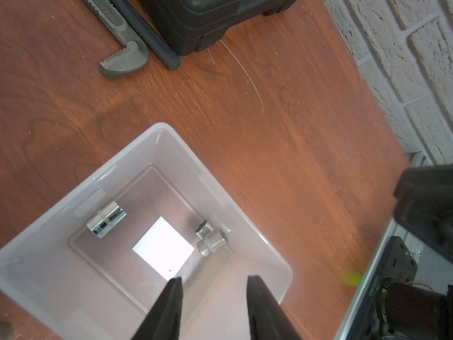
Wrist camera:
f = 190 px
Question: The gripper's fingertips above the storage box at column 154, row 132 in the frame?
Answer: no

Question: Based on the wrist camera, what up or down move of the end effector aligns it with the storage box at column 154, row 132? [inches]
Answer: up: 2.2 inches

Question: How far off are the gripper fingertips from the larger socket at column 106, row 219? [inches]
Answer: 4.2 inches

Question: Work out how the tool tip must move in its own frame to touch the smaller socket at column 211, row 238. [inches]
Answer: left: 0.2 inches, down: 1.9 inches and forward: 3.0 inches

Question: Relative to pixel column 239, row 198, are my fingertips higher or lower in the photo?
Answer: lower

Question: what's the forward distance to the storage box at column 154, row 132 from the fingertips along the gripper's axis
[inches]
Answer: 2.3 inches

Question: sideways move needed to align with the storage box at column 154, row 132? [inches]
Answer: left: 1.6 inches

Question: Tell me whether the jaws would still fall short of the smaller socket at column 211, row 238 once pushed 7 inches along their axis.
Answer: no

